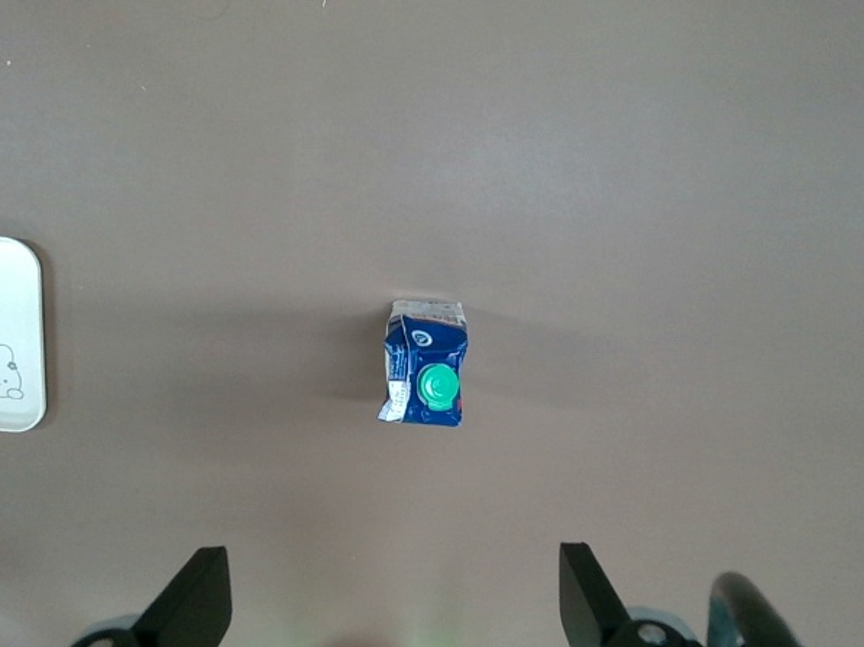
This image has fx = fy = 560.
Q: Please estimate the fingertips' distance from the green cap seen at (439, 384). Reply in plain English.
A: Close to 10.5 inches.
